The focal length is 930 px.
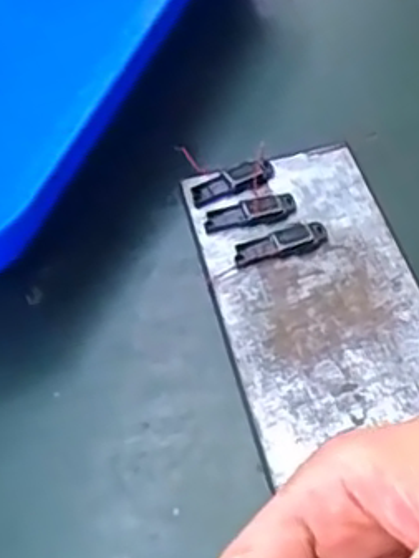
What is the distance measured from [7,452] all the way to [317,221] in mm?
156

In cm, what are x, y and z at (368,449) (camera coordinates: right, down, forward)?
(4.1, 4.4, 23.6)

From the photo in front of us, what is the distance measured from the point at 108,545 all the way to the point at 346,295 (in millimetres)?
132

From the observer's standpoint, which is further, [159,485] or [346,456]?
[159,485]

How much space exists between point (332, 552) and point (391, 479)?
23mm

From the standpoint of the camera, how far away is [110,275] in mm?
400

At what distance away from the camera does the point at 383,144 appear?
1.419ft

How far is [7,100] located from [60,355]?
17.79 inches

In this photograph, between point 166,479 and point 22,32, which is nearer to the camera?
point 166,479

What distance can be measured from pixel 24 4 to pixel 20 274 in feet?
1.212

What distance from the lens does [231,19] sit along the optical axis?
514mm

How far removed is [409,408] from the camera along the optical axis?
1.084ft

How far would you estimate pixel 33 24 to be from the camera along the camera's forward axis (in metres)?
0.737

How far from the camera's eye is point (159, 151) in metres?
0.434

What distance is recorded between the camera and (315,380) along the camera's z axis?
34.3 cm

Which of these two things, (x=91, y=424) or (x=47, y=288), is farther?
(x=47, y=288)

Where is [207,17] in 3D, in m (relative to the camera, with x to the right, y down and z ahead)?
(-0.001, -0.145, 0.516)

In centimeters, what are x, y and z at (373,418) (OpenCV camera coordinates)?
(5.9, 5.0, 33.1)

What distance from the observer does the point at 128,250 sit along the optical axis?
16.16 inches

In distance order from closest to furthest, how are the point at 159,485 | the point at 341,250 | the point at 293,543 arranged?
the point at 293,543 → the point at 159,485 → the point at 341,250

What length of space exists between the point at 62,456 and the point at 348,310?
0.121 m

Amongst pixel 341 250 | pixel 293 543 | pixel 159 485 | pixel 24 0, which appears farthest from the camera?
pixel 24 0

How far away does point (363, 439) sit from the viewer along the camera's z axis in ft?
0.788
